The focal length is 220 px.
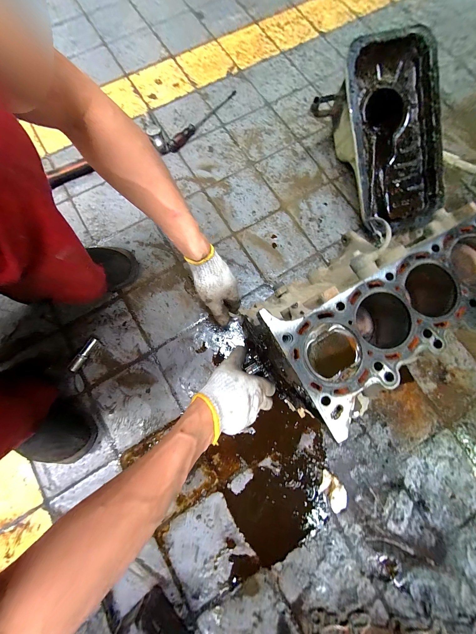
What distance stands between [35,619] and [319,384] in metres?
0.30

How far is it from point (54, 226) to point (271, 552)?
641 mm

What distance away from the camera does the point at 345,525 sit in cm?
43.5

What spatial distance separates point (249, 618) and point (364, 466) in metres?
0.34

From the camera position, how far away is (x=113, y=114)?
282 millimetres

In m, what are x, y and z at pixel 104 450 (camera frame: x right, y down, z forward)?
(-0.273, 0.272, 0.458)

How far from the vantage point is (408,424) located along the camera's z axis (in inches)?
18.72

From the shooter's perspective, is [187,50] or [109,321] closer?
[109,321]

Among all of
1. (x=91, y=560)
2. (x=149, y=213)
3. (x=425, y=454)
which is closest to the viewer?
(x=91, y=560)

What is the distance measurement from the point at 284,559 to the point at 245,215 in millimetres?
743

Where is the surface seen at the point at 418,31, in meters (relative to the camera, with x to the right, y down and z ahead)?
(0.381, -0.604, 0.474)

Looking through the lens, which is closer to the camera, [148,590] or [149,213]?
[149,213]

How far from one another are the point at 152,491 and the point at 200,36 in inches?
46.36

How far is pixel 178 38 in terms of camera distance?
2.365 ft

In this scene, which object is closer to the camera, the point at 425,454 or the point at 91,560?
the point at 91,560

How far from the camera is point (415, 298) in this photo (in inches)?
12.21

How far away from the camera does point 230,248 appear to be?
561 mm

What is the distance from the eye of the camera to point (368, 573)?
0.42 metres

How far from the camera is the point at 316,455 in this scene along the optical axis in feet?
1.50

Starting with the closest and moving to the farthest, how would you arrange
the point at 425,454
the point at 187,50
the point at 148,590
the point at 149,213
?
the point at 149,213, the point at 148,590, the point at 425,454, the point at 187,50

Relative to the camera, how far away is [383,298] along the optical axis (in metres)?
0.33

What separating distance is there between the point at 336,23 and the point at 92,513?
1410mm

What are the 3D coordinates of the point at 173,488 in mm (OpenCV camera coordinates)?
(-73, 196, 256)
